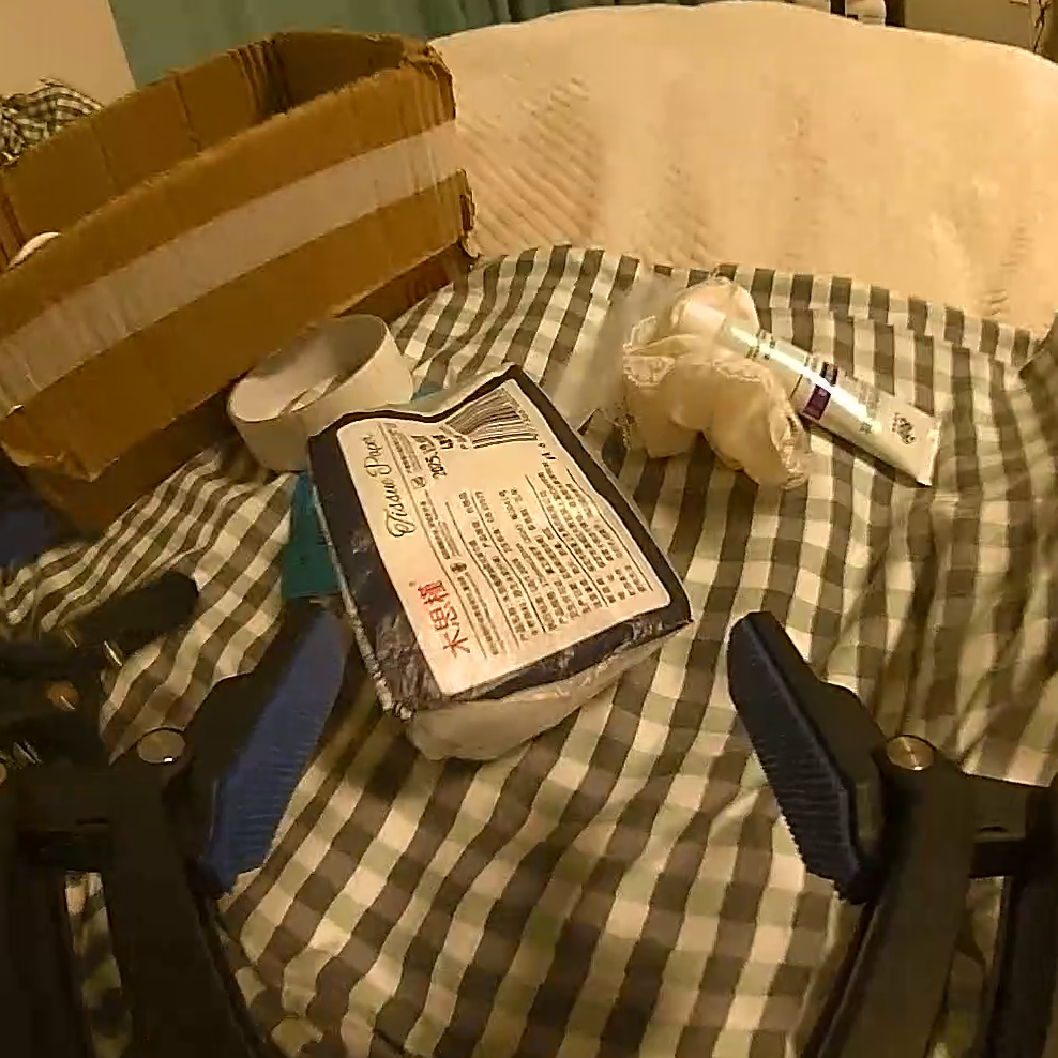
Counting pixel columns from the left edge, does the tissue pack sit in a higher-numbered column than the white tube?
no

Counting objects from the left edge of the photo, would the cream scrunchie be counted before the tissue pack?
no

